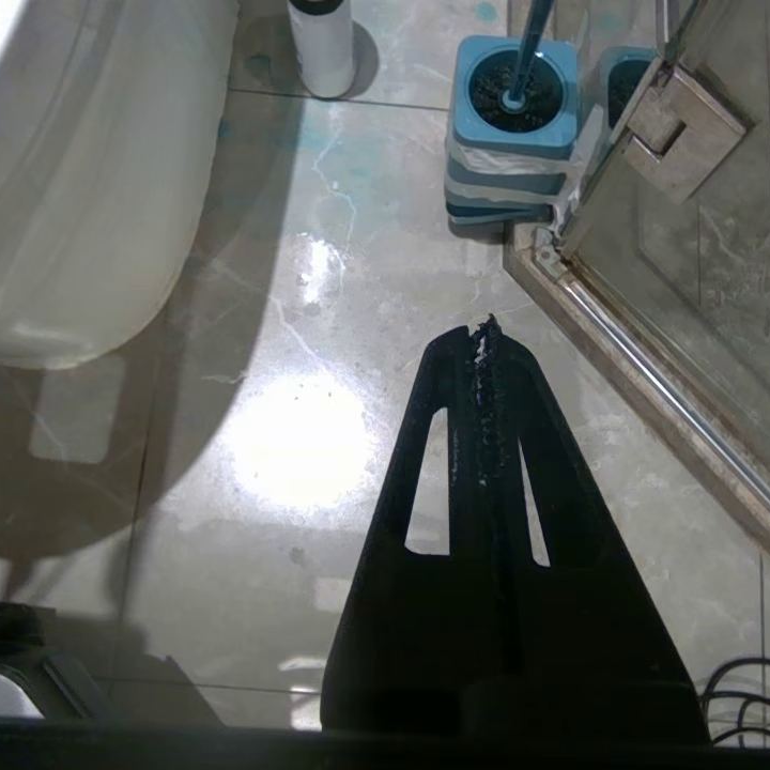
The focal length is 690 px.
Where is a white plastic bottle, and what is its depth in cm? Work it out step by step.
Location: (322, 44)
Edges: (296, 50), (353, 47)
Size in pixels = sqrt((353 - 296)**2 + (50 - 47)**2) = 57 px
Real size ~ 5.5 cm
Depth = focal length * real size / size in pixels = 690 * 5.5 / 57 = 66.6 cm
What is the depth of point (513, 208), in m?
0.624
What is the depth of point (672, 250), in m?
0.502
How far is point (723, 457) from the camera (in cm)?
53.8
